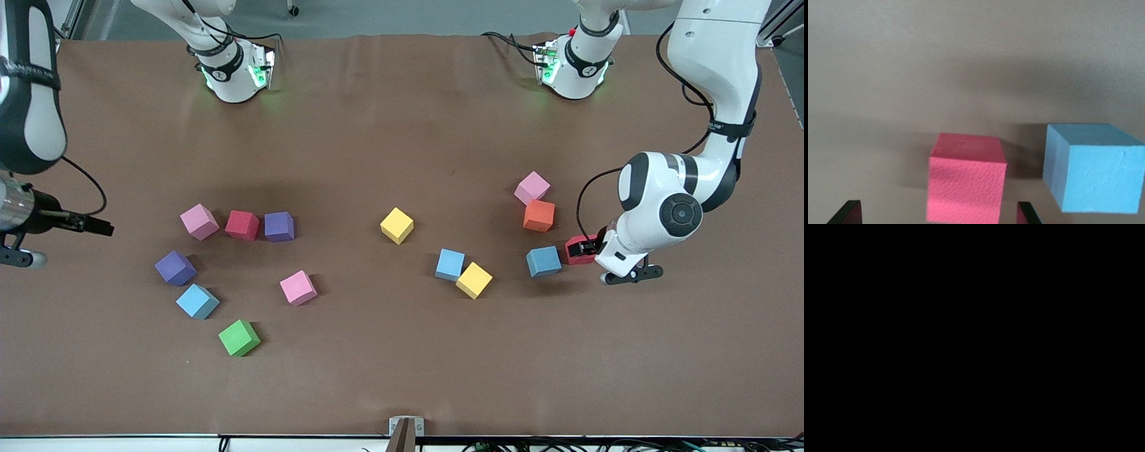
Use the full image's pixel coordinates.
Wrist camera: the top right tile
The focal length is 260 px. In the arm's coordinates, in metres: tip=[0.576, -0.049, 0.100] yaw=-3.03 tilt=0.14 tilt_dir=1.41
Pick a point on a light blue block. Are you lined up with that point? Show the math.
Light blue block: at (1095, 168)
Going straight down, the gripper lands at: (945, 182)
Offset right in the image ~ 0.119 m
Offset up in the image ~ 0.010 m
Image right, in the arm's axes = (cos(yaw), sin(yaw)) = (cos(-3.03), sin(-3.03)) = (-0.994, -0.111)
Image up, in the arm's axes = (-sin(yaw), cos(yaw)) = (0.111, -0.994)
Move = offset right * image right + offset up * image up = 0.119 * (-0.994, -0.111) + 0.010 * (0.111, -0.994) = (-0.117, -0.023) m
Goal = tip + move = (0.576, -0.049) + (-0.117, -0.023) = (0.459, -0.072) m
Length of the move = sqrt((-0.117)**2 + (-0.023)**2) = 0.119 m
Lined up (within 0.02 m)? 0.119 >= 0.02, so no
